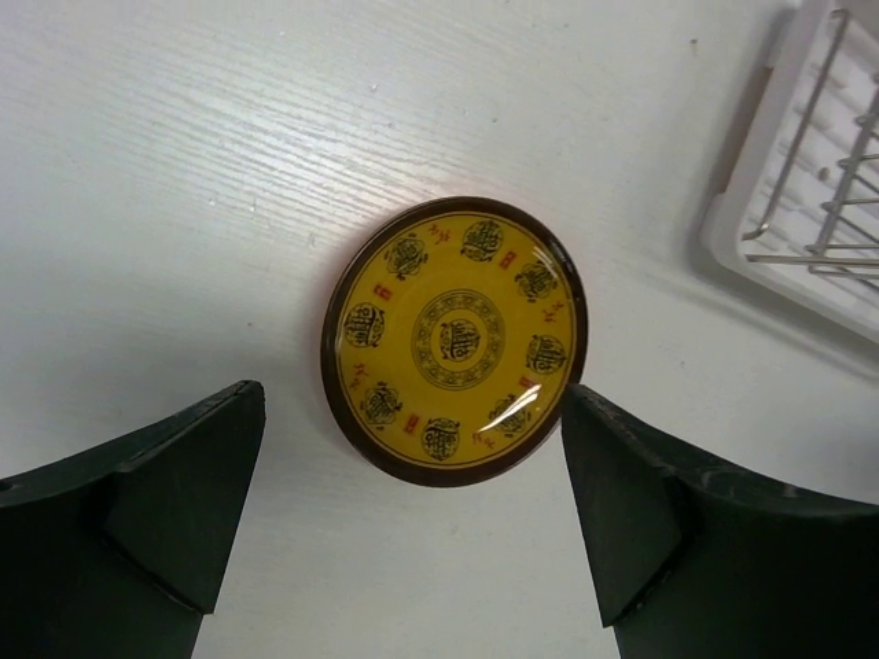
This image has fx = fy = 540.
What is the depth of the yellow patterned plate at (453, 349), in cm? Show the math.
Real size ~ 15.1 cm
Edge pixels: (384, 470), (521, 212)
Size in the image = sqrt((521 - 384)**2 + (470 - 212)**2) = 292 px
Depth = focal length * real size / size in the image = 540 * 15.1 / 292 = 27.9 cm
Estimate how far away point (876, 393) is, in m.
0.427
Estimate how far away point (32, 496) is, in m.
0.071
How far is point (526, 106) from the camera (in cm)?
29.7
